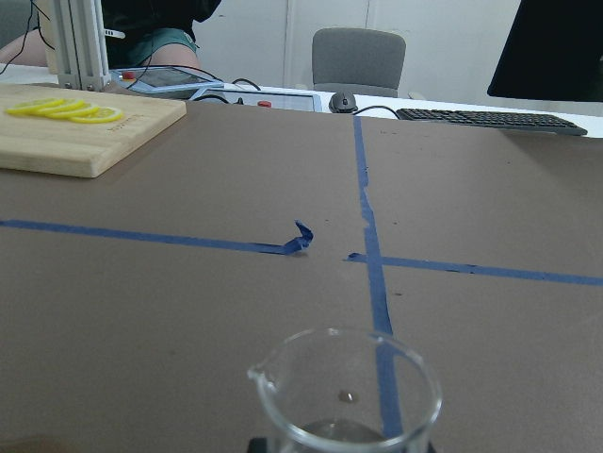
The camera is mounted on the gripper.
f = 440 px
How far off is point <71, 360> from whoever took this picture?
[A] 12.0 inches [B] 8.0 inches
B
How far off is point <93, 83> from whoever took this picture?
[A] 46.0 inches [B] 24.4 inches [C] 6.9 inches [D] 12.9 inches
B
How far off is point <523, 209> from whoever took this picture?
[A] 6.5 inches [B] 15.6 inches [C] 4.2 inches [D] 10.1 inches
B
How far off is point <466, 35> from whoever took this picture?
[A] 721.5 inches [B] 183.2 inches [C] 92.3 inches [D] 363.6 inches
C
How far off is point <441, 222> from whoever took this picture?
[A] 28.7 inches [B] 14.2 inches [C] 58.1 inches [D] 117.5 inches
B
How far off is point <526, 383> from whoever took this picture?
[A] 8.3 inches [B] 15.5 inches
A
